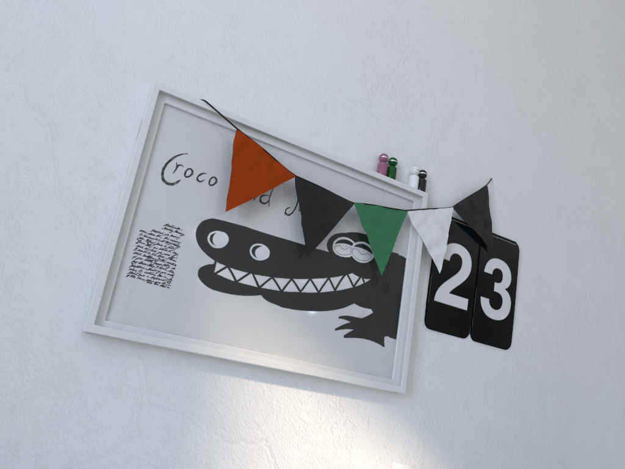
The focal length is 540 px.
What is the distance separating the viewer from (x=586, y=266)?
1683 mm

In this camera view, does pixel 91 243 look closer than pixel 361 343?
Yes

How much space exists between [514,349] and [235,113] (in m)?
0.96

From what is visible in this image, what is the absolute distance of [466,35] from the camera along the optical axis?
5.19 feet

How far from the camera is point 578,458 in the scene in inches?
59.8

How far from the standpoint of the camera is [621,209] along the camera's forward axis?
1.83 meters

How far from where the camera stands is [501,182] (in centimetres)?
155

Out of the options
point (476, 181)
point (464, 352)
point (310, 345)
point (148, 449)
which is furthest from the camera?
point (476, 181)

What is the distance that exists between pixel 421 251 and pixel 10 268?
878 mm

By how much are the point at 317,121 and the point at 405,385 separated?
64 cm

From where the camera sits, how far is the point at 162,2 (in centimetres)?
112

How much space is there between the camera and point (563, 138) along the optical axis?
173cm

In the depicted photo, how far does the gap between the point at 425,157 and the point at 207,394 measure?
2.66 feet

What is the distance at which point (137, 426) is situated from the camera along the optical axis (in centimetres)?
97

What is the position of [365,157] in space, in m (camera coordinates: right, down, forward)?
(0.13, -0.20, 1.32)

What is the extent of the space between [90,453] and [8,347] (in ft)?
0.74

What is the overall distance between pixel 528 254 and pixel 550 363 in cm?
31

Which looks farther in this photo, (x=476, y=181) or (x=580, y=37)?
(x=580, y=37)

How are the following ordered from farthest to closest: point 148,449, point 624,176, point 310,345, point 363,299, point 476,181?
point 624,176, point 476,181, point 363,299, point 310,345, point 148,449

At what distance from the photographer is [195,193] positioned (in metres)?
1.07

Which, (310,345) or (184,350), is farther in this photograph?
(310,345)

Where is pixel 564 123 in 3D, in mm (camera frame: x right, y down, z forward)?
(816, -375, 1750)

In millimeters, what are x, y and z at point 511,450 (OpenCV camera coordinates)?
(514, 546, 1400)
